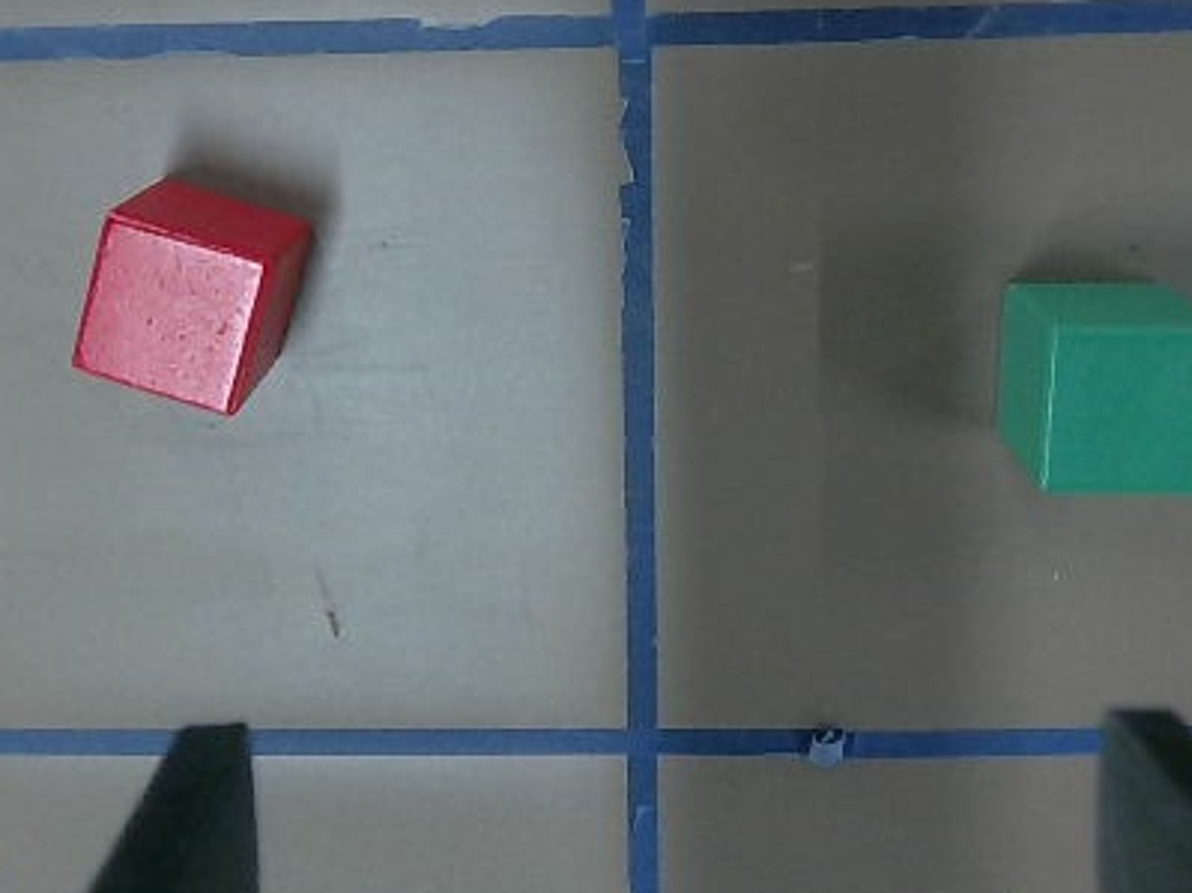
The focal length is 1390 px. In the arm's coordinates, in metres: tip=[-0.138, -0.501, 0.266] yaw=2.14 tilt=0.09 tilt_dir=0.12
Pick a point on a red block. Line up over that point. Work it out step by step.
Red block: pixel (195, 273)
Going straight down, the gripper lands at: (636, 267)
Offset right in the image ~ -0.123 m
Offset up in the image ~ 0.011 m
Image right, in the arm's axes = (cos(yaw), sin(yaw)) = (cos(2.14), sin(2.14)) = (-0.539, 0.842)
Image up, in the arm's axes = (-sin(yaw), cos(yaw)) = (-0.842, -0.539)
Move = offset right * image right + offset up * image up = -0.123 * (-0.539, 0.842) + 0.011 * (-0.842, -0.539) = (0.057, -0.109) m
Target = tip + move = (-0.138, -0.501) + (0.057, -0.109) = (-0.081, -0.610) m
Length of the move = sqrt(0.057**2 + (-0.109)**2) = 0.123 m
Lined up already (within 0.02 m)? 0.123 >= 0.02, so no
